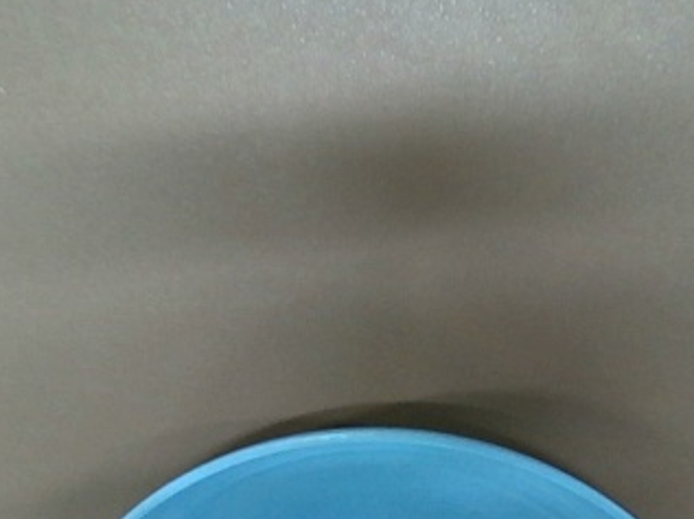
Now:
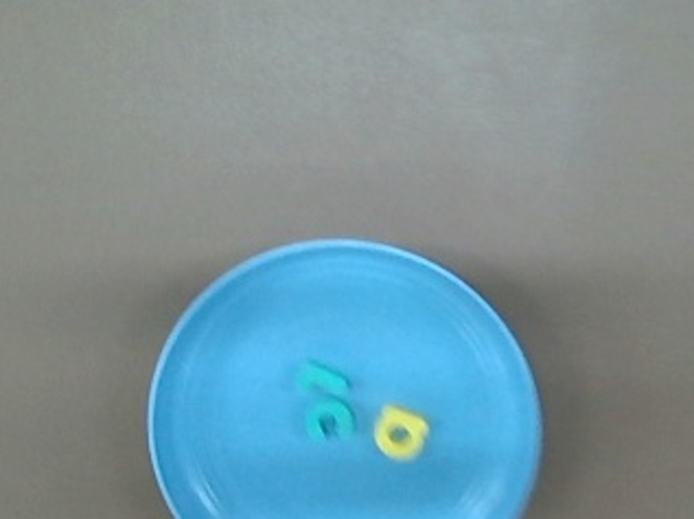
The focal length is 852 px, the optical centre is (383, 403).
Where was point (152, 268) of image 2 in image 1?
[18, 480]
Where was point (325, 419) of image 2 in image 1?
out of view
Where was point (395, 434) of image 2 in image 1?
out of view
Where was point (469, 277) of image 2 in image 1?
[582, 441]
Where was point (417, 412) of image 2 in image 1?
out of view
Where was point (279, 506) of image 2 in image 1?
out of view
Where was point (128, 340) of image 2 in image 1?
out of view
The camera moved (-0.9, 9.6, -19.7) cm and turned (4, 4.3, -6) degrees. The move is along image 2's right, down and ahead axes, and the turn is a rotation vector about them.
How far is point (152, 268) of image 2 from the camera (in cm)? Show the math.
Same point in image 1: (18, 480)
Lens distortion: small
Without the rotation = (18, 480) rotated by (-4, -4.3, 6) degrees = (-73, 500)
Shift in y = 500 - 268 = 232 px
Pixels from centre = 500 - 403 = 97 px
Depth = (focal length * move down - pixels from centre * move ahead) / shift = (852 * 9.6 - 97 * (-19.7)) / 232 = (8179.2 - (-1910.9)) / 232 = 10090.1 / 232 = 43.5 cm
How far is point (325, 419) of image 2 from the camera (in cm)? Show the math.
Same point in image 1: out of view, so can't triangulate
Depth: about 44.8 cm
